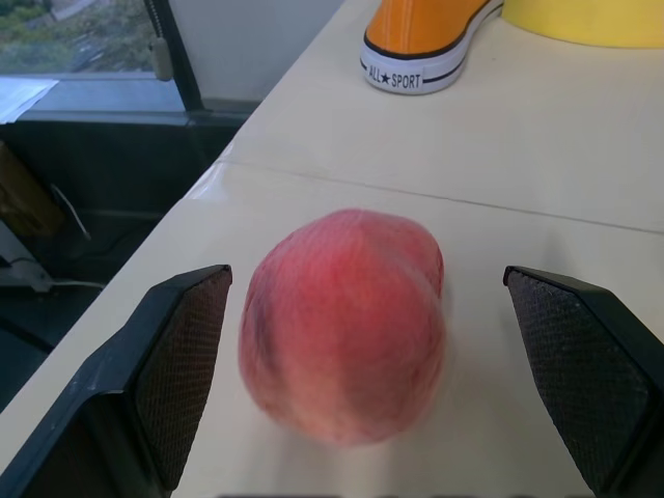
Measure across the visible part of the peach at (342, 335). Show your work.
Actual size ≈ 6.2 cm
Edge pixels: (323, 441), (366, 211)
Size in the image = √((366 − 323)² + (441 − 211)²) = 234 px
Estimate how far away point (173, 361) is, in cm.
7.0
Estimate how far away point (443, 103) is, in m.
0.261
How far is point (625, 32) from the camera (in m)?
0.277
